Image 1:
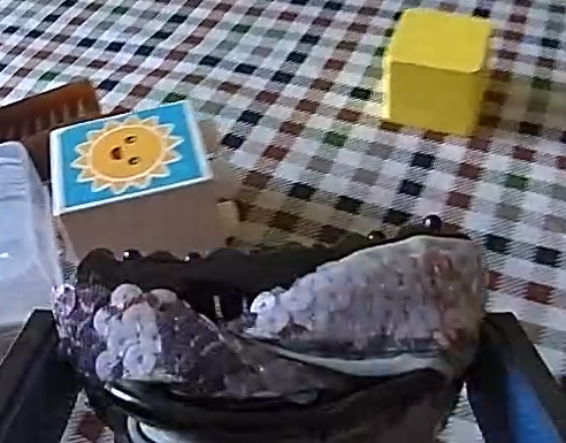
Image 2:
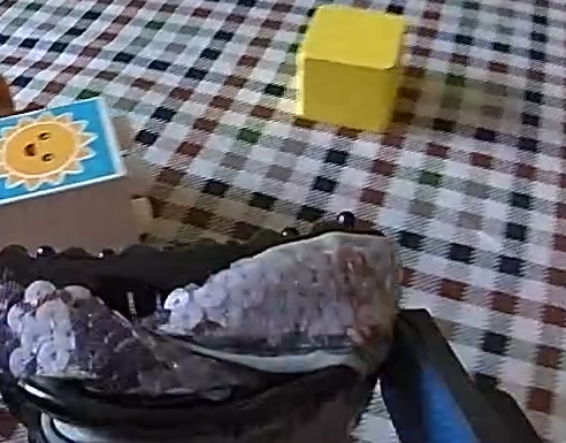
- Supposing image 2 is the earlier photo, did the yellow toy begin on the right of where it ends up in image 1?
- no
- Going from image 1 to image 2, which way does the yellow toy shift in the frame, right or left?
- left
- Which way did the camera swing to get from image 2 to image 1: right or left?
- left
